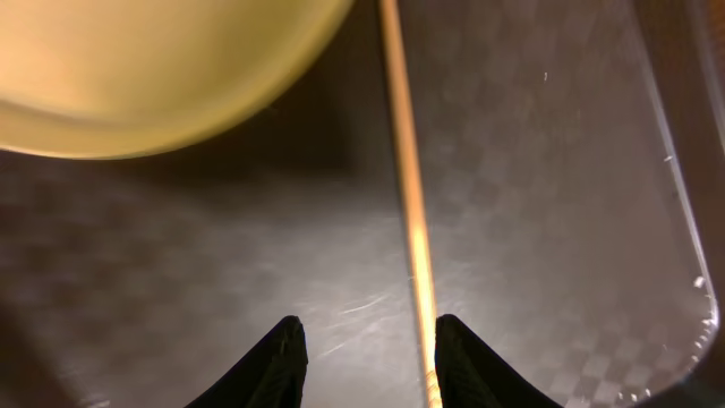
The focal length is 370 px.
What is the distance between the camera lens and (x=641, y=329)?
17.3 cm

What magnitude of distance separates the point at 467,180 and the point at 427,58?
50 mm

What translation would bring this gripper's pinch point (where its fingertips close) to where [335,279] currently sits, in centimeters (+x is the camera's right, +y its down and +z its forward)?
(-1.1, -0.3, 5.8)

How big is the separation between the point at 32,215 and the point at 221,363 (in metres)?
0.092

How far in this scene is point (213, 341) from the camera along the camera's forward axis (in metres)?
0.154

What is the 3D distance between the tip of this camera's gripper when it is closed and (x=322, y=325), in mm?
67

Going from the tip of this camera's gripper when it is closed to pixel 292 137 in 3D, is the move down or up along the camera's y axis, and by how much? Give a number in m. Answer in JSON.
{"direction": "up", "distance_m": 0.059}

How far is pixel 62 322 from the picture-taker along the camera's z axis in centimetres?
14.6

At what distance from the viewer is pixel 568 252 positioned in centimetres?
16.1

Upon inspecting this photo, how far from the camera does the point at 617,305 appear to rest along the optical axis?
169mm

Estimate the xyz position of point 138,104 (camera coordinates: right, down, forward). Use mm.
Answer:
(-79, -35, 127)

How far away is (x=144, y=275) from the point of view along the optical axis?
0.476 feet

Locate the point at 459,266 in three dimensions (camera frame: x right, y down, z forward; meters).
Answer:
(0.040, 0.027, 0.158)

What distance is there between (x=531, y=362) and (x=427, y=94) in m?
0.132

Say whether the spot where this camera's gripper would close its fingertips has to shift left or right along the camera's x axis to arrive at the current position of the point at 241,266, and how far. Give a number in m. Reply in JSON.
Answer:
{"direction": "left", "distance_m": 0.049}

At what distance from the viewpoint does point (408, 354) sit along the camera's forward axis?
0.164 m

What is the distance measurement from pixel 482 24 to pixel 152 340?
7.15 inches

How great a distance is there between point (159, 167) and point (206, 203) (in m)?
0.021

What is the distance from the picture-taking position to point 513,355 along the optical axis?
0.170 m

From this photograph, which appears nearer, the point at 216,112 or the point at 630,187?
the point at 216,112

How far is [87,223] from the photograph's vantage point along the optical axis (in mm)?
139

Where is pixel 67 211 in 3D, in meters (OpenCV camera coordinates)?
(-0.112, 0.002, 0.137)

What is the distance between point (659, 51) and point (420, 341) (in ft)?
0.507

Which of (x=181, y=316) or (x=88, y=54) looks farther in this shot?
(x=181, y=316)
